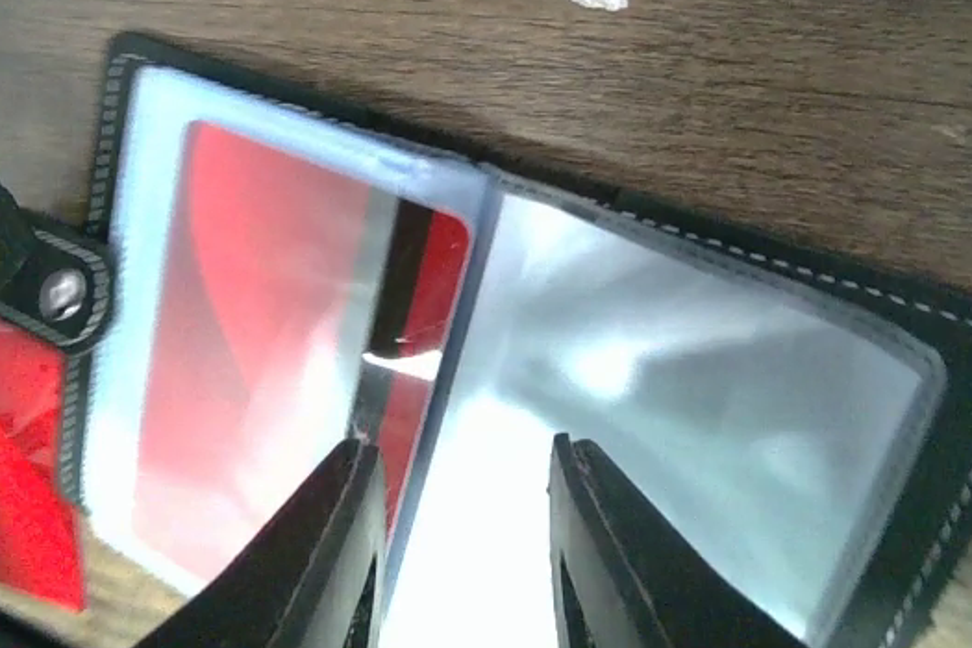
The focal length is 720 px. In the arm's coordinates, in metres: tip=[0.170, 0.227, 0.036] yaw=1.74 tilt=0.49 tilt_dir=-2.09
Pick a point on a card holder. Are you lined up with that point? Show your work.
Card holder: at (821, 410)
Going straight down, the gripper lands at: (508, 434)
Gap right in the image ~ 0.043 m
Gap up in the image ~ 0.010 m
Image right, in the arm's axes = (cos(yaw), sin(yaw)) = (cos(1.74), sin(1.74)) = (-0.168, 0.986)
Image up, in the arm's axes = (-sin(yaw), cos(yaw)) = (-0.986, -0.168)
Move = gap right * image right + gap up * image up = 0.043 * (-0.168, 0.986) + 0.010 * (-0.986, -0.168) = (-0.017, 0.041) m
Goal = tip + move = (0.170, 0.227) + (-0.017, 0.041) = (0.153, 0.268) m
Distance to move = sqrt((-0.017)**2 + 0.041**2) = 0.044 m
Lined up (within 0.02 m)? 0.044 >= 0.02, so no
